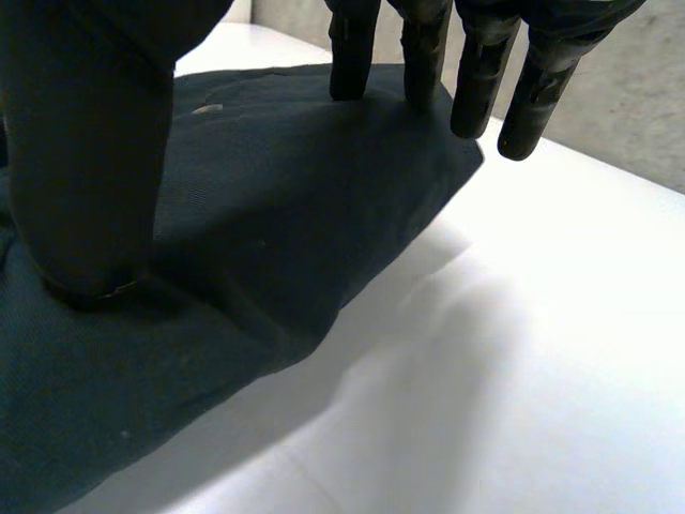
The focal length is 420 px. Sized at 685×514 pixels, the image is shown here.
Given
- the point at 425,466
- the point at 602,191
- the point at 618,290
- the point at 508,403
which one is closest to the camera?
the point at 425,466

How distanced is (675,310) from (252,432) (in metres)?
0.27

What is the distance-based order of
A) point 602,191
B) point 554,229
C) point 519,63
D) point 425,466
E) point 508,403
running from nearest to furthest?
1. point 425,466
2. point 508,403
3. point 554,229
4. point 602,191
5. point 519,63

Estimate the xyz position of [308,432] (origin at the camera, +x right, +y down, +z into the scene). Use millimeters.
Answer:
(-11, 63, 150)

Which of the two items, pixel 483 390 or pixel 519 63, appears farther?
pixel 519 63

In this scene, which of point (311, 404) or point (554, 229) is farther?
point (554, 229)

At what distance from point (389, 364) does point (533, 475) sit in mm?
67

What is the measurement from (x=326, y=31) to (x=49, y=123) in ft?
2.54

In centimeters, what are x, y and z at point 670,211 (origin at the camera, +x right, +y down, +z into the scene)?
(33.5, -4.3, 42.2)

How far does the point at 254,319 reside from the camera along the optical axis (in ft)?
0.36

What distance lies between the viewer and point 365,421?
0.16 m

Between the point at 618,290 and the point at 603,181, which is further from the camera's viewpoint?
the point at 603,181

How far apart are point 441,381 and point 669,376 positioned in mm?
128

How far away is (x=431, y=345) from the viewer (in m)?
0.20

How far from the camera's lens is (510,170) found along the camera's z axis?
1.359ft

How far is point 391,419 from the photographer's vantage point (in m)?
0.16

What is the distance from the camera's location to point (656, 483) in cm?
16.0

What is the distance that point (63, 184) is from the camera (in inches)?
2.72

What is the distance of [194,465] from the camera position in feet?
0.44

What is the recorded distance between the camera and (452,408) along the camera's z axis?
0.17m

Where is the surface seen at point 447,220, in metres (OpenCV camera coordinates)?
(0.078, -0.024, 0.301)

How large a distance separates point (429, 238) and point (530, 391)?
11.8 cm

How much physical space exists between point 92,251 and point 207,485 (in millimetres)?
87
